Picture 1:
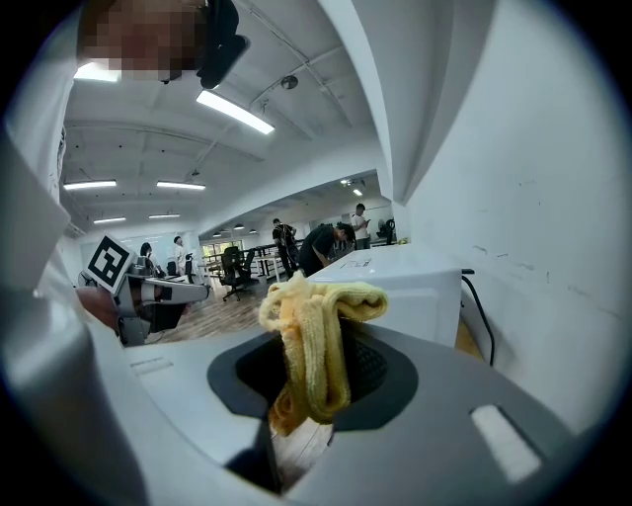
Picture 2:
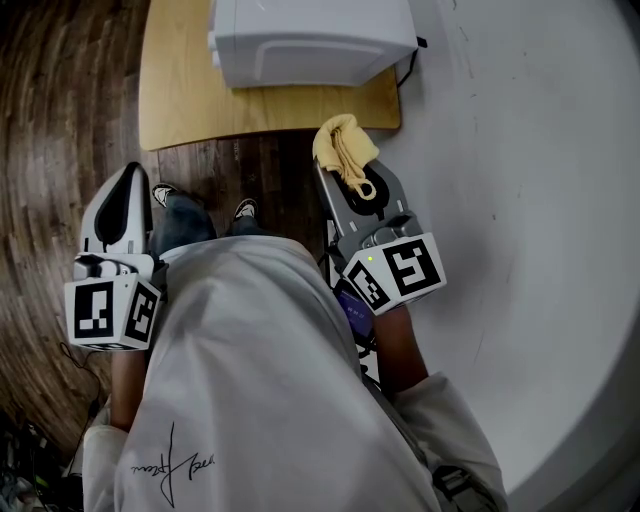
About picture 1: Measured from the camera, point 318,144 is 2.86 metres away.
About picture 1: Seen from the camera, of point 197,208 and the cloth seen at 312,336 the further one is point 197,208.
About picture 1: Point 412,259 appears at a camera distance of 0.31 metres.
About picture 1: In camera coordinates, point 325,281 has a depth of 0.30 metres.
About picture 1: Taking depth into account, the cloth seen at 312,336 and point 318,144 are 3.59 metres apart.
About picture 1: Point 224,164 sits 3.39 metres from the camera.
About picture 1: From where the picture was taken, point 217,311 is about 2.46 metres away.
